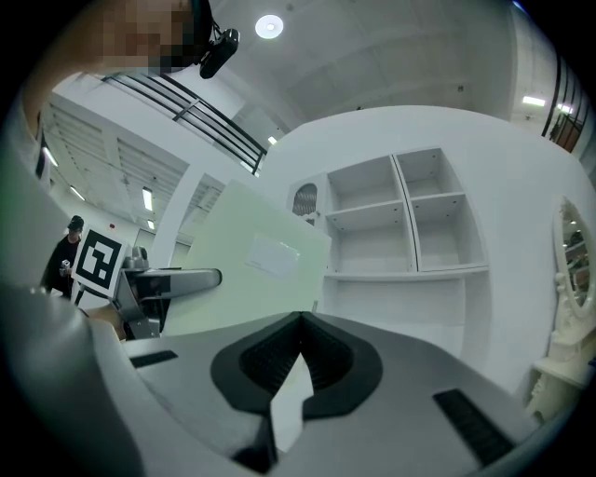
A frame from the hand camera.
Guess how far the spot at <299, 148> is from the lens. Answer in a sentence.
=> Seen from the camera, the spot at <299, 148> lies at a depth of 67.7 in.
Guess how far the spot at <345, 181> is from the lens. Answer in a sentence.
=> Seen from the camera, the spot at <345, 181> lies at a depth of 34.5 in.
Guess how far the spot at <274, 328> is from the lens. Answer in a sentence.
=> Seen from the camera, the spot at <274, 328> lies at a depth of 3.1 in.
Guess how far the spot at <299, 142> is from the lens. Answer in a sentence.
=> Seen from the camera, the spot at <299, 142> lies at a depth of 71.2 in.
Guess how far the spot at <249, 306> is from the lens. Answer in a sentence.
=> Seen from the camera, the spot at <249, 306> lies at a depth of 7.2 in.
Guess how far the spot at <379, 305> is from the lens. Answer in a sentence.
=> Seen from the camera, the spot at <379, 305> lies at a depth of 25.4 in.
